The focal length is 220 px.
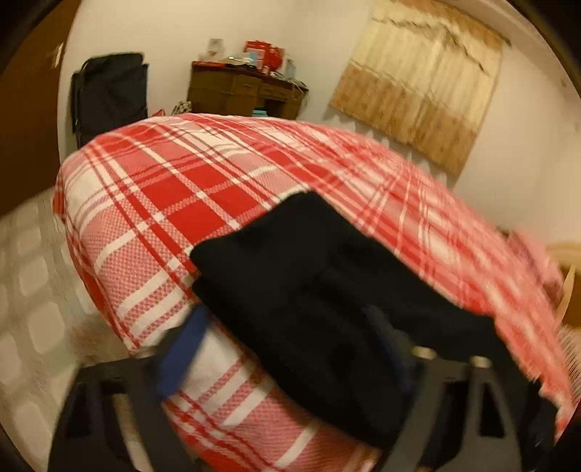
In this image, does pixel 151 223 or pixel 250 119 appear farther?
pixel 250 119

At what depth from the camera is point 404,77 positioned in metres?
1.416

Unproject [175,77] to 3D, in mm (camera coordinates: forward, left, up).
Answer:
(1285, 907, 1413)

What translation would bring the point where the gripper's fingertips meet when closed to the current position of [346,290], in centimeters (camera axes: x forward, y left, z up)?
(0.6, -4.0, 0.7)

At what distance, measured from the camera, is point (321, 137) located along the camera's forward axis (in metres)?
0.473

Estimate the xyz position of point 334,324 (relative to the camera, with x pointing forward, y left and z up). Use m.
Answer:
(0.119, -0.029, -0.044)

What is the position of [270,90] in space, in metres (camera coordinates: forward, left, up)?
(1.617, 0.119, 1.394)

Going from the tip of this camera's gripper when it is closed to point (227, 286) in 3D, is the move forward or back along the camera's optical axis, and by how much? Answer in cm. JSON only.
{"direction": "back", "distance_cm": 2.6}

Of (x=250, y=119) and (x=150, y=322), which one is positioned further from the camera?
(x=250, y=119)

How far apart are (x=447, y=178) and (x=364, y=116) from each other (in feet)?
3.418

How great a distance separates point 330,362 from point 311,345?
0.047ft

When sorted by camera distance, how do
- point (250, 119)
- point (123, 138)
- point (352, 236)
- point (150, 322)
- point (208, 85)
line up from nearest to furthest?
point (150, 322), point (352, 236), point (123, 138), point (250, 119), point (208, 85)

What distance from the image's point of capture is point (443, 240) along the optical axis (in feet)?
1.004

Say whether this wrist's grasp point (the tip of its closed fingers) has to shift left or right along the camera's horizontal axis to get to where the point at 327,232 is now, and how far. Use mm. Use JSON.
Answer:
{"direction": "right", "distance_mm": 32}

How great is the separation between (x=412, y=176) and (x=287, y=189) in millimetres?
685

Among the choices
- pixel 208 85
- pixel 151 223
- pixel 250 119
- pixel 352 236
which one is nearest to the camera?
pixel 151 223

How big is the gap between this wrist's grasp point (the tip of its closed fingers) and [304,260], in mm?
31

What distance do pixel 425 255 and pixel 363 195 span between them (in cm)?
12.1

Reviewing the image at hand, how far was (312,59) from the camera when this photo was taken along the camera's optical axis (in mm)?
1802

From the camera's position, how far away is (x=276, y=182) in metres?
0.210

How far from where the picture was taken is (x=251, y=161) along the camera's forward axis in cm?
22.0

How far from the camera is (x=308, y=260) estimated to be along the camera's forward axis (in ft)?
0.458

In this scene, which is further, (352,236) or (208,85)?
(208,85)

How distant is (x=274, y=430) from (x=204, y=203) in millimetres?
151

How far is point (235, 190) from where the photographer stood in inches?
6.92

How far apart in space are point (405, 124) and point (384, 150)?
115.7cm

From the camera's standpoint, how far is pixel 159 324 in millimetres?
94
